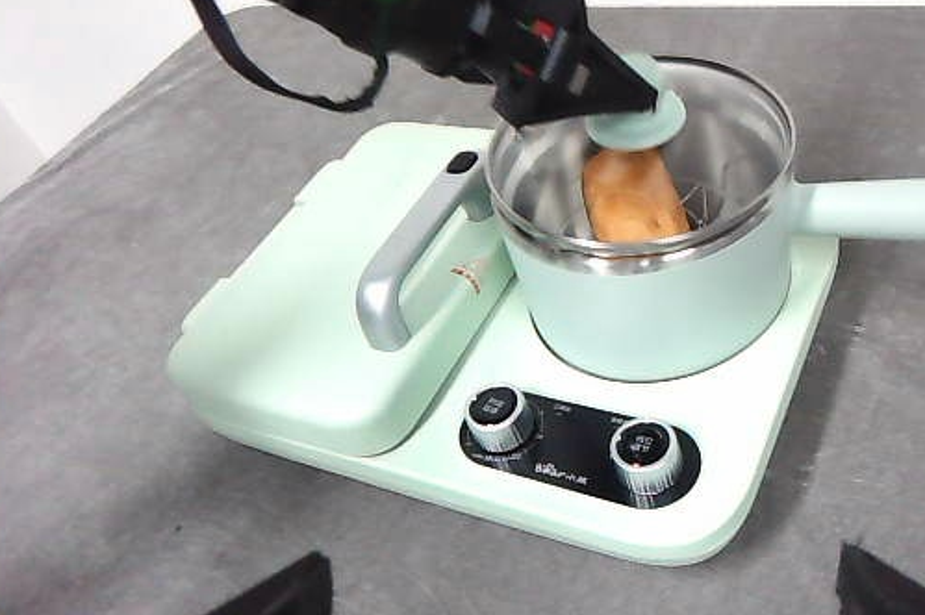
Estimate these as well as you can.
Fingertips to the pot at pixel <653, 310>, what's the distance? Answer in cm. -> Estimated at 28.9 centimeters.
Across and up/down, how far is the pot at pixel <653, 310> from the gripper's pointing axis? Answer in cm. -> It's 3.3 centimeters right and 4.4 centimeters down.
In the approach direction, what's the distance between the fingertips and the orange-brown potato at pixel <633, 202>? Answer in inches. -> Roughly 12.4 inches.
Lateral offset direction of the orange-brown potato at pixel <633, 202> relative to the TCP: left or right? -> Right!
